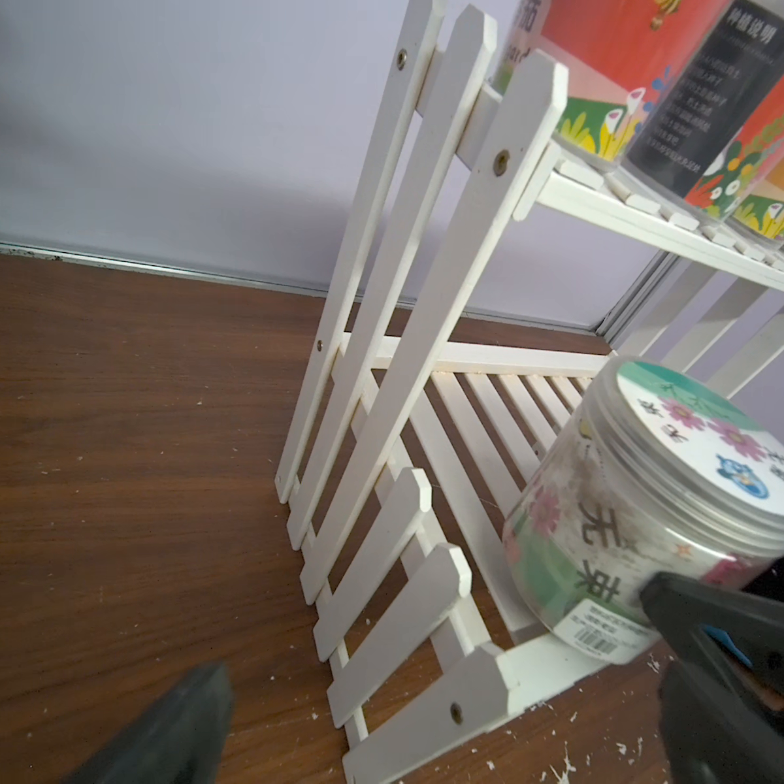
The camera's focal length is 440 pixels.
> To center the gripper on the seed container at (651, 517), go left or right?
right
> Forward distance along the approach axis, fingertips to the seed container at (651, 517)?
about 5.2 cm
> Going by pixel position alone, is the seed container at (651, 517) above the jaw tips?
yes
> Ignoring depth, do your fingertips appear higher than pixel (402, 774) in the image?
yes
